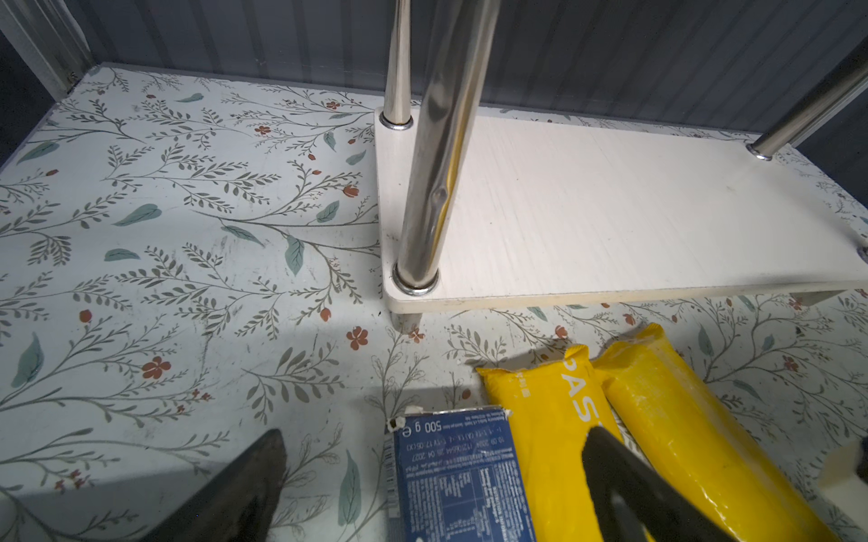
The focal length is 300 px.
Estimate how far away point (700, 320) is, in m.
0.306
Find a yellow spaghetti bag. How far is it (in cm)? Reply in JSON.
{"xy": [706, 456], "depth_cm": 19.9}
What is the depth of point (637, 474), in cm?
7.2
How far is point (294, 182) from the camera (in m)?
0.303
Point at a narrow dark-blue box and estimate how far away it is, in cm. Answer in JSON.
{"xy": [456, 497], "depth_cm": 16.1}
